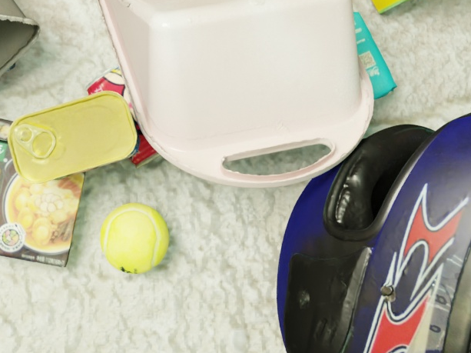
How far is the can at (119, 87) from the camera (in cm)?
67.6
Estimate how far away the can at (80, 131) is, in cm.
60.2
